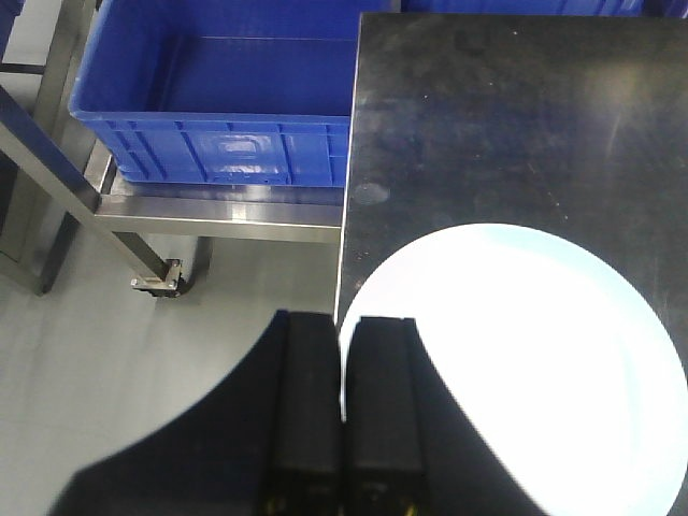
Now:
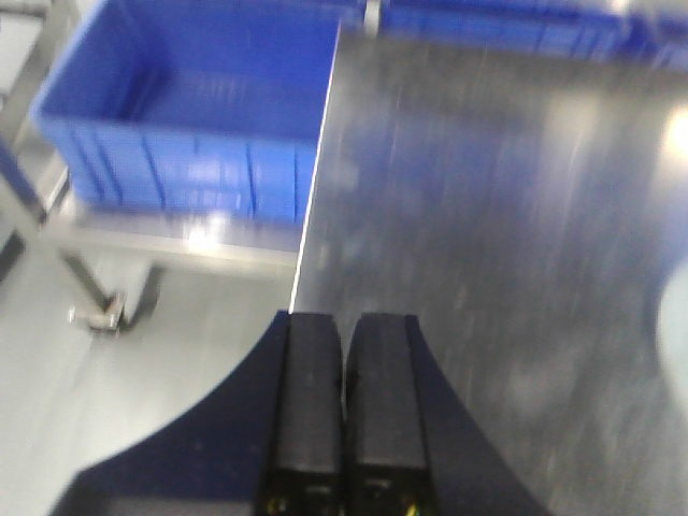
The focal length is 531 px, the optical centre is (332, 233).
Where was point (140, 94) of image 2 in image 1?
[169, 64]
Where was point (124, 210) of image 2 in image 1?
[169, 185]
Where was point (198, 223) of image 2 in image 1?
[240, 192]
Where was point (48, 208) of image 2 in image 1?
[99, 189]
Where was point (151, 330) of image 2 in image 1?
[208, 289]
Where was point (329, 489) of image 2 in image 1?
moved
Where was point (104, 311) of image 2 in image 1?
[163, 278]
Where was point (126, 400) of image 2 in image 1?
[193, 355]
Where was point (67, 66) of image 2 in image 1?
[96, 51]
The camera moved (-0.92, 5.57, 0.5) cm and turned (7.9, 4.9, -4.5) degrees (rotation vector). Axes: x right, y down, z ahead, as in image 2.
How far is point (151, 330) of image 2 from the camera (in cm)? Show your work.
Same point in image 1: (208, 289)
Lens distortion: small
Without the rotation = (208, 289) rotated by (-7.9, -4.9, 4.5) degrees = (148, 355)
Parallax in y = 355 - 330 = 25 px
Pixels from centre = 355 - 233 = 122 px
Depth = (focal length * move down - pixels from centre * move ahead) / parallax = (531 * 5.57 - 122 * 0.5) / 25 = (2957.67 - 61) / 25 = 2896.67 / 25 = 115.9 cm
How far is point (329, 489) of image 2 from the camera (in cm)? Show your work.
Same point in image 1: it moved, so can't triangulate
Depth by eye: about 7.8 cm
